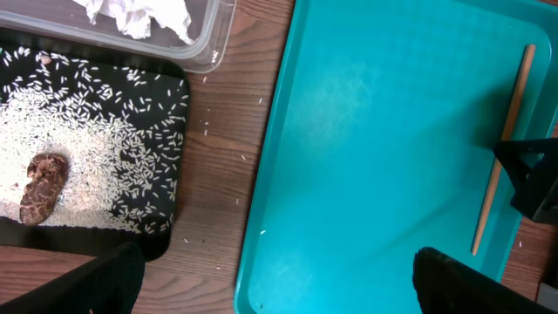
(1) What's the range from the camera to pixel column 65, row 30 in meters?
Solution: 0.263 m.
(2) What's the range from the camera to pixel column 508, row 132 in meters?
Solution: 0.313 m.
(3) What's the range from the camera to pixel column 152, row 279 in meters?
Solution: 0.310 m.
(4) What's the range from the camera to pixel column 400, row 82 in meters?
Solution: 0.297 m.
